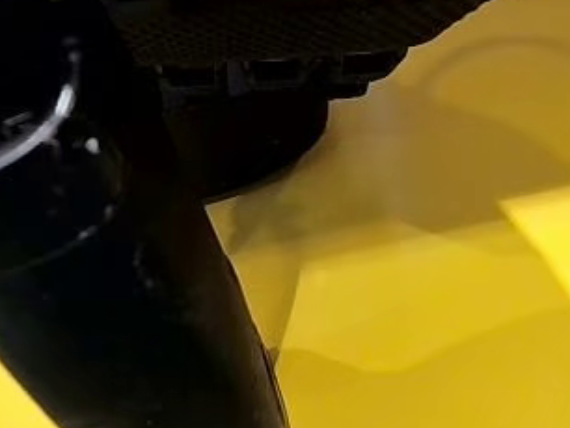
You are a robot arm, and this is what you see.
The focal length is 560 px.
Estimate the distance that separates the point at x=129, y=201 and the point at x=341, y=350. [centimetres] Round it. Digits only.
=> 10
quick q: the point at x=202, y=265 under 4.5 cm from the cam? Write 1 for yes and 0 for no.
=> 0
how far the point at x=386, y=244 from the point at x=483, y=265
[centimetres] Round it. Digits only.
=> 3
Do you think the point at x=289, y=226 or the point at x=483, y=265 is closer to the camera?
=> point at x=483, y=265
